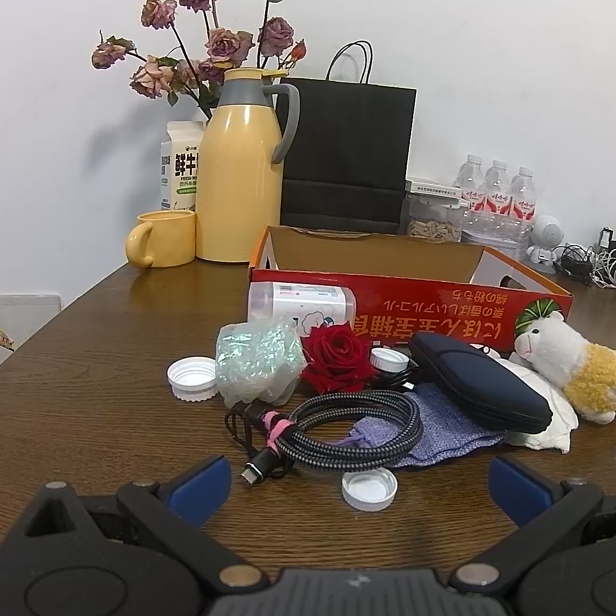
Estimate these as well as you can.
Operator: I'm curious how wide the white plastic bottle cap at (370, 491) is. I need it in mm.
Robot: 30 millimetres
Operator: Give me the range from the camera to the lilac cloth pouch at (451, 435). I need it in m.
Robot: 0.245 metres
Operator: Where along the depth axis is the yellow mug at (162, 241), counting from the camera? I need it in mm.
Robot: 533 millimetres
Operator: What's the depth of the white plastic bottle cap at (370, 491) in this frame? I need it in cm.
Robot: 20.7 centimetres
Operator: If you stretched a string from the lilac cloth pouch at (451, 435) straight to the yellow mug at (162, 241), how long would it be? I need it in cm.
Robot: 50.5 centimetres
